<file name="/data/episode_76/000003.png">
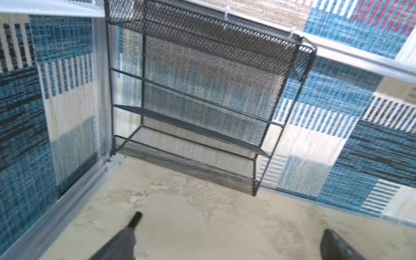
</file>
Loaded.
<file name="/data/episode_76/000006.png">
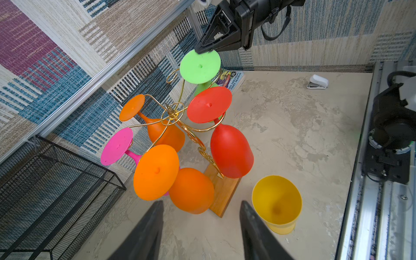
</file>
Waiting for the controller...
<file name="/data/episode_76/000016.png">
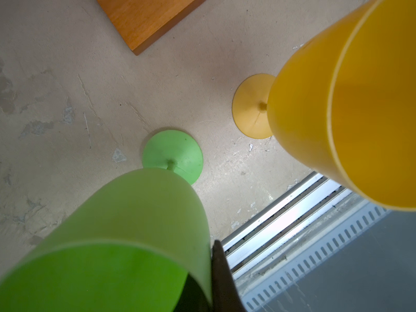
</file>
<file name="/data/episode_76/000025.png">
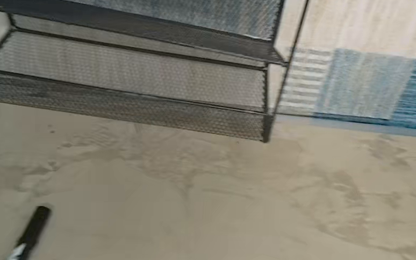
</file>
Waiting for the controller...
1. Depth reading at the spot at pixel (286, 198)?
It's about 17.4 inches away.
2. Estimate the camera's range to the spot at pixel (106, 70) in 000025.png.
The depth is 20.2 inches.
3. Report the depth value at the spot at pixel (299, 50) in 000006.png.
I'd estimate 24.4 inches.
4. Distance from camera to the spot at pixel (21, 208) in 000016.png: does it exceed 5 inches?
yes
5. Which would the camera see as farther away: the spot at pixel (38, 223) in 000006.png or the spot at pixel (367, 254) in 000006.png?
The spot at pixel (38, 223) in 000006.png is further away.
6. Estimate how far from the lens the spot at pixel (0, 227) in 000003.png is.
It's about 14.8 inches away.
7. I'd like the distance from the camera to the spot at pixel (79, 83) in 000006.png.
About 20.4 inches.
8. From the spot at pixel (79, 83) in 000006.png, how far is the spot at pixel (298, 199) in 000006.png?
Approximately 28.0 inches.
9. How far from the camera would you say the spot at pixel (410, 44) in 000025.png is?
18.7 inches or so.
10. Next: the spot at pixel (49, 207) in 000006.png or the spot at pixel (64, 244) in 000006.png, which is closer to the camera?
The spot at pixel (49, 207) in 000006.png is closer to the camera.
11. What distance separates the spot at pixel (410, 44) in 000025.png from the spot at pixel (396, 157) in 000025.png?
It comes to 6.1 inches.
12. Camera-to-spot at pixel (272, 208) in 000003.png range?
About 20.3 inches from the camera.
